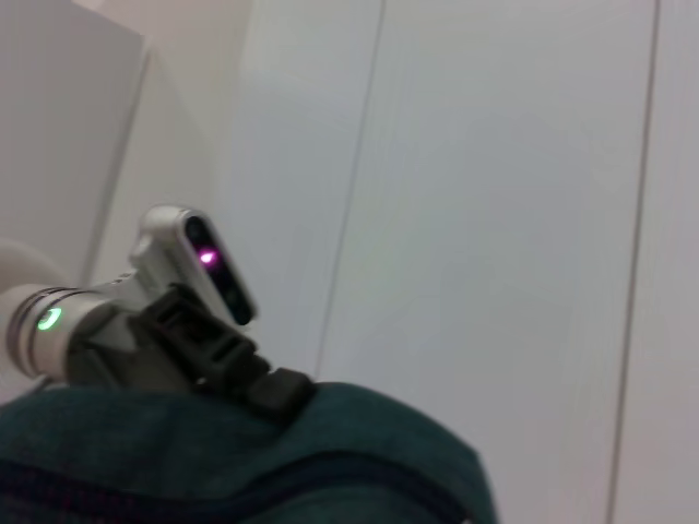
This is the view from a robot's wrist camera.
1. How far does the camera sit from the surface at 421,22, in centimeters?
around 83.3 centimeters
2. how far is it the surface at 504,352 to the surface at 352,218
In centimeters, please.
around 28.8 centimeters
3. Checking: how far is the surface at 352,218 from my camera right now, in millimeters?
around 831 millimeters
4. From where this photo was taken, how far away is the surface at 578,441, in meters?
around 0.555 meters
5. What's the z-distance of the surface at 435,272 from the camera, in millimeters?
around 710 millimeters
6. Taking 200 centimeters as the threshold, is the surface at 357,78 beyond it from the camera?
no
